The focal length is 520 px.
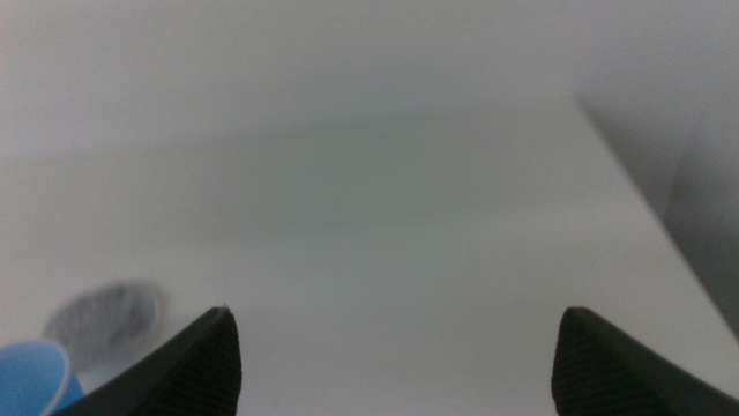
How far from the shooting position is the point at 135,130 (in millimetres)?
611

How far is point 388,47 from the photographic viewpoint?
559mm

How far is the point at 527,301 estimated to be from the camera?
1.217 ft

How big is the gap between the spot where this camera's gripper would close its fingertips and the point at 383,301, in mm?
272

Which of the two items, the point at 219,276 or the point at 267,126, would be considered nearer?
the point at 219,276

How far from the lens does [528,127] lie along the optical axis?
1.829ft

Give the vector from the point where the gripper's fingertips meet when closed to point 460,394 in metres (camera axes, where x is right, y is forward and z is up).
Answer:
(0.053, 0.202, -0.081)

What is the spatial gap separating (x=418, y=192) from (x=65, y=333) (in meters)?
0.31

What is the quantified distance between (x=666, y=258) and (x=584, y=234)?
0.06 m

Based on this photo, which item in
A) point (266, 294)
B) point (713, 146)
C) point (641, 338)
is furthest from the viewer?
point (713, 146)

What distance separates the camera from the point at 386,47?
0.56 m

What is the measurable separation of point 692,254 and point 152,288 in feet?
2.03

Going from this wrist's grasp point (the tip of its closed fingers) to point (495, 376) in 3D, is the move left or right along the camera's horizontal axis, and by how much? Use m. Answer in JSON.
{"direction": "right", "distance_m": 0.077}

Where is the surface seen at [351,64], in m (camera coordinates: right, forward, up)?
(-0.011, 0.569, 0.160)

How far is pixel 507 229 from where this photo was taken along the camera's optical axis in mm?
434

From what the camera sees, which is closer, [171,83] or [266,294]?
[266,294]

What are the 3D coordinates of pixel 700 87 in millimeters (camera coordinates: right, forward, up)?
(384, 593, 140)

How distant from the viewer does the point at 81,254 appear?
482mm

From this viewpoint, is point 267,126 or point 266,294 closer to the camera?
point 266,294

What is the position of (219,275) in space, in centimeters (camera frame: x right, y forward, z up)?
(-11.7, 43.3, -5.4)

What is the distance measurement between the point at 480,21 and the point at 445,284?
30.1 cm

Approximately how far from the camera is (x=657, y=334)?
0.34 m

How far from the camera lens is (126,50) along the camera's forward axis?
0.55 meters

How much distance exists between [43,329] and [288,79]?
33.7 centimetres

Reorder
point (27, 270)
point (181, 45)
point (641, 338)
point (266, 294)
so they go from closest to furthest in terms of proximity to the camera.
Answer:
point (641, 338)
point (266, 294)
point (27, 270)
point (181, 45)

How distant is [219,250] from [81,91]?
277 mm

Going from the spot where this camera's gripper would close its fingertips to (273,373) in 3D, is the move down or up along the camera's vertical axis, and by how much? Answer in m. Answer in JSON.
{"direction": "down", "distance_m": 0.077}
